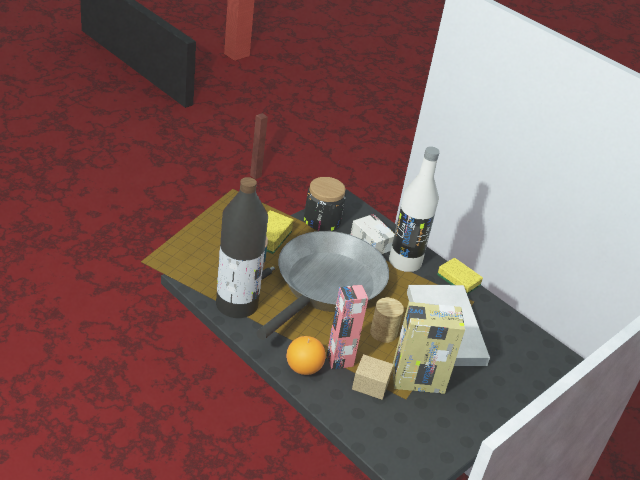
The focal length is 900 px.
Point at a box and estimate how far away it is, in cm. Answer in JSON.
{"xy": [372, 376], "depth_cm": 169.6}
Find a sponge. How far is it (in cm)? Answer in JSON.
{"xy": [460, 275], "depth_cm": 199.5}
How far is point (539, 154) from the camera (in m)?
2.084
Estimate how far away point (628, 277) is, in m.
2.028
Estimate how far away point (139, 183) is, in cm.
363.6
